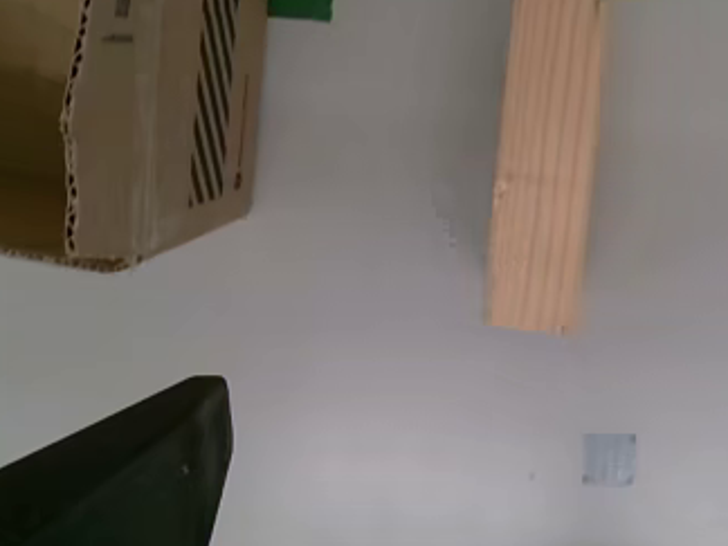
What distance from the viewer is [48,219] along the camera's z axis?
0.35 metres

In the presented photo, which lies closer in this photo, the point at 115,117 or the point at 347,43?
the point at 115,117

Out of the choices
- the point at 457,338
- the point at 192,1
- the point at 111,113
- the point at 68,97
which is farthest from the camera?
the point at 457,338

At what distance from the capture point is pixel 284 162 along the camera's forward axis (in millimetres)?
402

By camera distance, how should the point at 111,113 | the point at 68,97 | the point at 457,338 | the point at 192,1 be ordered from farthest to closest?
the point at 457,338
the point at 192,1
the point at 111,113
the point at 68,97

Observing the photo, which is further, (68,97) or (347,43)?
(347,43)

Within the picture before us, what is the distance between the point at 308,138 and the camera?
397 mm

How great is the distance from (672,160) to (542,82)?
0.09 meters

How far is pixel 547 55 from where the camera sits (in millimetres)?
309

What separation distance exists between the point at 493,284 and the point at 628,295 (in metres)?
0.09

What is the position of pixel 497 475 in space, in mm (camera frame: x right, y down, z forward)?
(65, 96, 412)

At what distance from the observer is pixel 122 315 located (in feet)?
1.43

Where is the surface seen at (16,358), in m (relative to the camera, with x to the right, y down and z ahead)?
(-0.168, 0.042, 0.452)

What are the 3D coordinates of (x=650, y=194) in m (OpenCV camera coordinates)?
(0.126, -0.035, 0.370)

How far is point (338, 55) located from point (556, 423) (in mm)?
194

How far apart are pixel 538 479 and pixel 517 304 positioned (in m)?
0.12

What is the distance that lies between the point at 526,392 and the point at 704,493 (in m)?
0.10

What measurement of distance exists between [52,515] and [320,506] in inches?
14.72

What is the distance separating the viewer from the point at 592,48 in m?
0.30

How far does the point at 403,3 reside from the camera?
376mm

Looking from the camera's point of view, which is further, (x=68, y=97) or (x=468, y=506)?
(x=468, y=506)

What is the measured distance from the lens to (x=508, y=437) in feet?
1.33

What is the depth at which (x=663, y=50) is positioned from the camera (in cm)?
35.7
